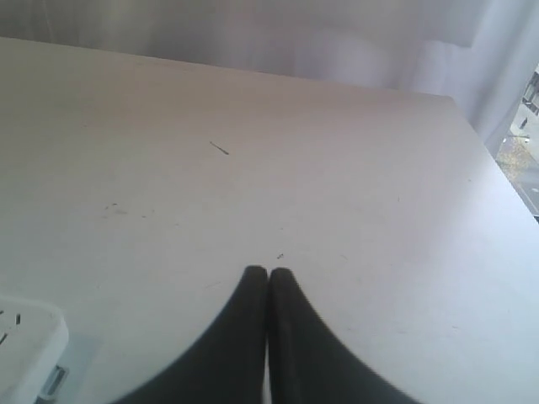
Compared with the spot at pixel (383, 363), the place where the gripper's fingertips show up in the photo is higher.
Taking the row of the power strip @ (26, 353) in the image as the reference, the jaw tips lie above it.
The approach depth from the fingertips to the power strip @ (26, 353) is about 8.6 cm.
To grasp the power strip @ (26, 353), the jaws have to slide left.
